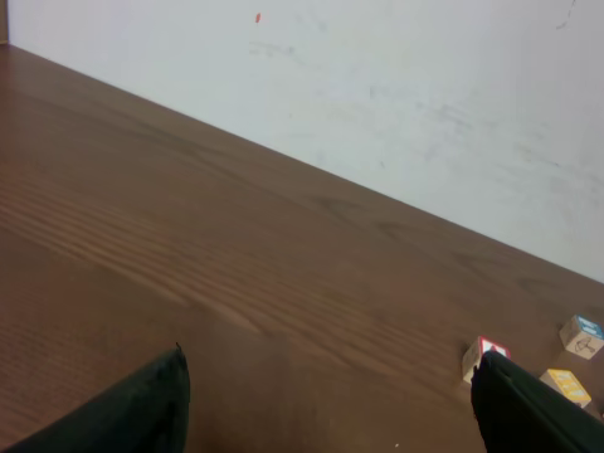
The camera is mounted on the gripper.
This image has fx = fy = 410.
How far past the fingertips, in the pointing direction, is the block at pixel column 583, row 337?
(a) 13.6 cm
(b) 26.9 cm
b
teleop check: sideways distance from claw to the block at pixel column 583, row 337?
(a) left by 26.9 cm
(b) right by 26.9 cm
b
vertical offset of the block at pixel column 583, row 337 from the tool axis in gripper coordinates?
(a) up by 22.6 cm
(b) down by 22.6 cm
b
